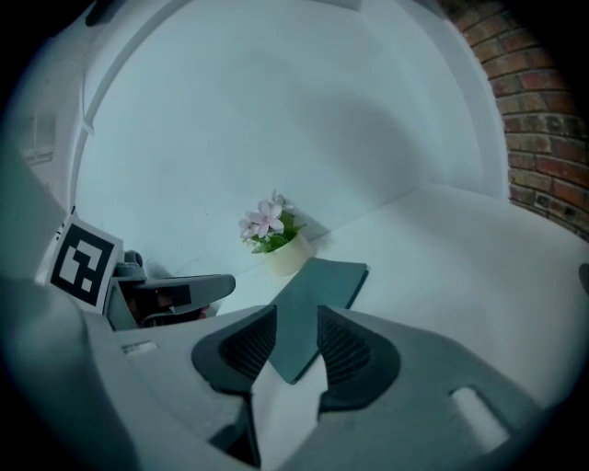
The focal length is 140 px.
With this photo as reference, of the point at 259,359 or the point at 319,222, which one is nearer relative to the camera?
the point at 259,359

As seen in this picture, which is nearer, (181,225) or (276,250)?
(276,250)

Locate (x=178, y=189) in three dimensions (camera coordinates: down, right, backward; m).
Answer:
(-0.172, -0.436, -0.420)

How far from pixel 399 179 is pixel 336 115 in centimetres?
28.4

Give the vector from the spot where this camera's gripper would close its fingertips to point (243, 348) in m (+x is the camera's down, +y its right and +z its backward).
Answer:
(0.007, -0.020, 0.047)

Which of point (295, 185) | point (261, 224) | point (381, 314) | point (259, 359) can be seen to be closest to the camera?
point (259, 359)

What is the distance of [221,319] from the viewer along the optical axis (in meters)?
0.068

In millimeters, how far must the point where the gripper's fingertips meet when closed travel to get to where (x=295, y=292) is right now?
185

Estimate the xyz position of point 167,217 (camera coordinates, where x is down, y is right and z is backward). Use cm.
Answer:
(-7.7, -53.5, -46.4)

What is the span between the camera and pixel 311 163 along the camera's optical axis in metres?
0.378

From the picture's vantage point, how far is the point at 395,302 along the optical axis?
0.534 feet

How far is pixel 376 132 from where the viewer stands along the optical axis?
12.87 inches

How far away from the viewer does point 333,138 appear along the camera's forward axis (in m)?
0.346

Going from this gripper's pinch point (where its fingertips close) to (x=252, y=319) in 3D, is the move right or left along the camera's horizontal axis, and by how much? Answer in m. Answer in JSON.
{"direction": "left", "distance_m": 0.018}

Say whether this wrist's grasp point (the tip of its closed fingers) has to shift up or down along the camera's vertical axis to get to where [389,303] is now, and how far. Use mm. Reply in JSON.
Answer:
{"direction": "down", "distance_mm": 44}

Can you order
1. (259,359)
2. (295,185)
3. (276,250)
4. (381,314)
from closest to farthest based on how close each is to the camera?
1. (259,359)
2. (381,314)
3. (276,250)
4. (295,185)

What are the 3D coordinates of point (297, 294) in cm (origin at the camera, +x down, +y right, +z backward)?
(12.0, 0.7, -27.0)

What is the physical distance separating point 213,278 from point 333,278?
0.208m

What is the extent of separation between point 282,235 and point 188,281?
0.247 metres

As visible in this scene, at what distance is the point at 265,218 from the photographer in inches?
11.29

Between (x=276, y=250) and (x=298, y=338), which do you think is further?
(x=276, y=250)

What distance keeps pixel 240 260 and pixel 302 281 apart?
315 mm

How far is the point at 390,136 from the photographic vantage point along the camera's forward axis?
326 millimetres

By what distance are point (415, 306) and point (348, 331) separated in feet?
0.516

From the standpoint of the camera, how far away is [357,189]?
1.309 feet

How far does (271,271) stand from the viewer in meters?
0.429
